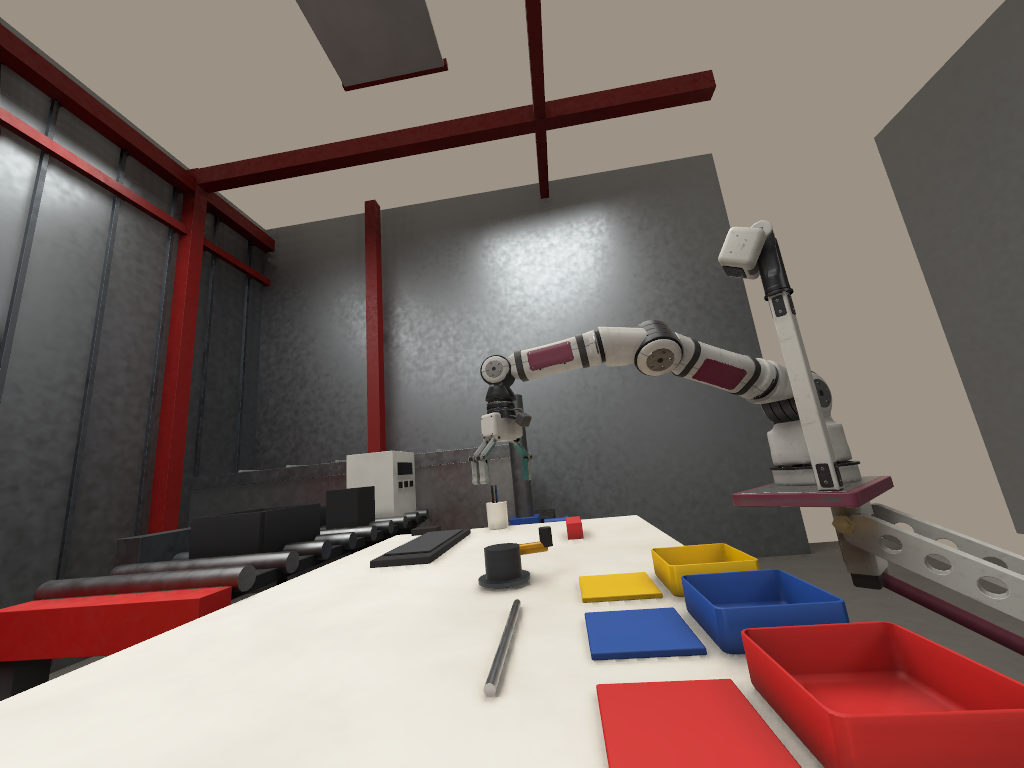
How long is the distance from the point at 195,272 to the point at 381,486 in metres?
3.04

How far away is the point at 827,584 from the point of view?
2640mm

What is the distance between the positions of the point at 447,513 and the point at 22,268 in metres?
3.17

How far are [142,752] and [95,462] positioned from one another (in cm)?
364.5

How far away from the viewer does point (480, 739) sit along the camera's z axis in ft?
1.01

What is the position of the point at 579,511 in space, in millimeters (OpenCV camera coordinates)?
(648, 1224, 3710)

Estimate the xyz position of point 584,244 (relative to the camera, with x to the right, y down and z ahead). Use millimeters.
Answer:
(803, -1546, 4282)

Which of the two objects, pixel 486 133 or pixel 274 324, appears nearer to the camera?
pixel 486 133

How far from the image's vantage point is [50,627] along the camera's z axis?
1.01 metres

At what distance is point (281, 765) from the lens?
0.989 ft

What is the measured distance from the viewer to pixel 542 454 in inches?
152.13

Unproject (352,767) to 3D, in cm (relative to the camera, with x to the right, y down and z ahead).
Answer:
(-12.0, 29.0, 29.2)

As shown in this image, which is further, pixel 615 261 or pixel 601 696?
pixel 615 261

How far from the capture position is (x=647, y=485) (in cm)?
368.3

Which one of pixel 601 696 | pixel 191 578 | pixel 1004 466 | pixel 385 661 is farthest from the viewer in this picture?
pixel 1004 466

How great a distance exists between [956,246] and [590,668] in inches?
214.03

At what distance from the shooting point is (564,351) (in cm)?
83.7

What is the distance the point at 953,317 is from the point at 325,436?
252.22 inches

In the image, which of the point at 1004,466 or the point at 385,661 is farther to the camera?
the point at 1004,466

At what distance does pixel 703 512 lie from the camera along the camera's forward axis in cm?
357.5

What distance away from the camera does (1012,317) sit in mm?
3255

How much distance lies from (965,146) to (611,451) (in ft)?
13.64

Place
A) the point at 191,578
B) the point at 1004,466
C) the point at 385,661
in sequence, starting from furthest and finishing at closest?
the point at 1004,466 → the point at 191,578 → the point at 385,661
